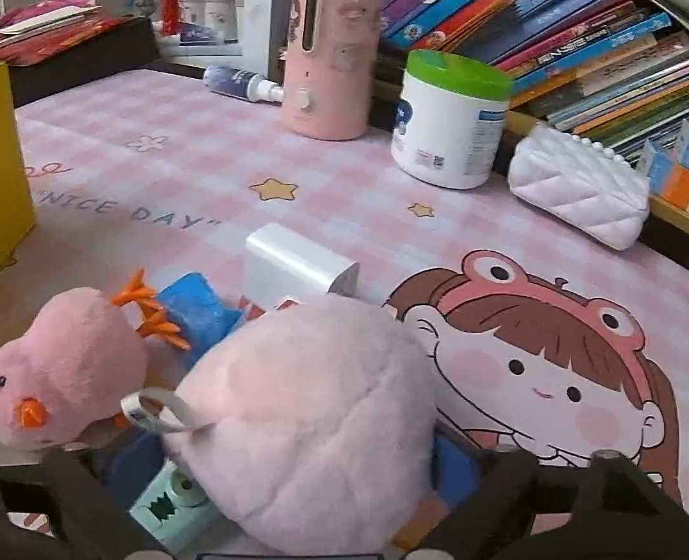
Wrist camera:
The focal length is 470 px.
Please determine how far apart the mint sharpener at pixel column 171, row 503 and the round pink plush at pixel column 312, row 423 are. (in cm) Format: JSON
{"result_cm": 7.0}
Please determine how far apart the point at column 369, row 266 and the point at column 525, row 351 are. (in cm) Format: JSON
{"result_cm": 10.6}
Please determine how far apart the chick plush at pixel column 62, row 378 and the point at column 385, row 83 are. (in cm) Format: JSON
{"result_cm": 42.4}
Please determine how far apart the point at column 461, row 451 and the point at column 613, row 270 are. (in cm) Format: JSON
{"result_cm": 30.8}
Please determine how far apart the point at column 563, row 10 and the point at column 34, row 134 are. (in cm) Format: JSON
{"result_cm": 55.9}
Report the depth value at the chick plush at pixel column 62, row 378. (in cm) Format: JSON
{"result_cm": 14.6}
